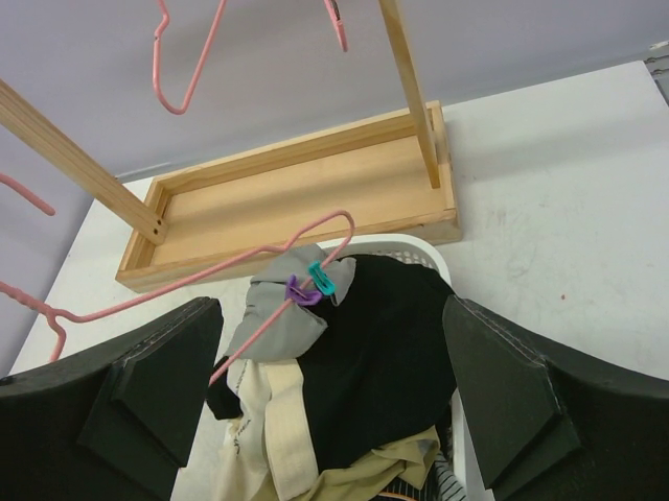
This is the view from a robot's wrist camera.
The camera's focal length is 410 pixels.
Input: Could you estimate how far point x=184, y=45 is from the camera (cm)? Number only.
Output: 69.6
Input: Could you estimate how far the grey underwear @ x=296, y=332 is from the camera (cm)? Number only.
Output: 39.1
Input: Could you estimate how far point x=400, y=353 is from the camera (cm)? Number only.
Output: 35.0
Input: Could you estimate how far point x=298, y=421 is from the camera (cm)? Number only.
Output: 34.2
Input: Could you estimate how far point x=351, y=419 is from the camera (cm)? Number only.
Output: 33.5
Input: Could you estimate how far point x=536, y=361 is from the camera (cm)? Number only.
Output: 8.3
